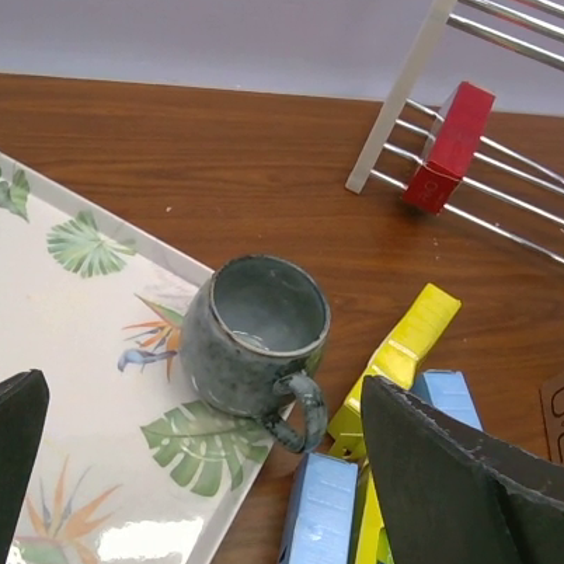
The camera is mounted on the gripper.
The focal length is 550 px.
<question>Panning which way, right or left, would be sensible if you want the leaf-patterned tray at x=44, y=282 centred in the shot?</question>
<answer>left</answer>
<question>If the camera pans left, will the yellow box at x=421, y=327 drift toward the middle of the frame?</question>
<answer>no</answer>
